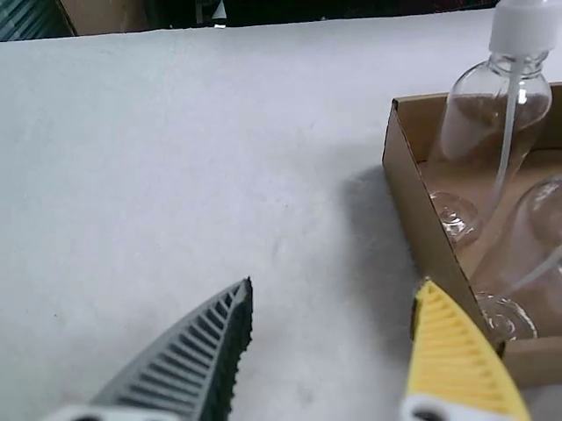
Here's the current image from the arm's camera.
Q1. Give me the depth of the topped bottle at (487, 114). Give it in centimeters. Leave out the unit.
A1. 18

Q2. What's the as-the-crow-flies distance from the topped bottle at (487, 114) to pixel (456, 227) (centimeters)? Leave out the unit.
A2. 9

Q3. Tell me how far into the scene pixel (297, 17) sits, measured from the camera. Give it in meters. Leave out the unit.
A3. 0.60

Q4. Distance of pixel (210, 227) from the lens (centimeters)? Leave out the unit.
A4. 28

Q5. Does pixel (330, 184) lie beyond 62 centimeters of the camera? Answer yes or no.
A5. No

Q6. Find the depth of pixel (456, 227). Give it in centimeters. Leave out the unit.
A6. 25

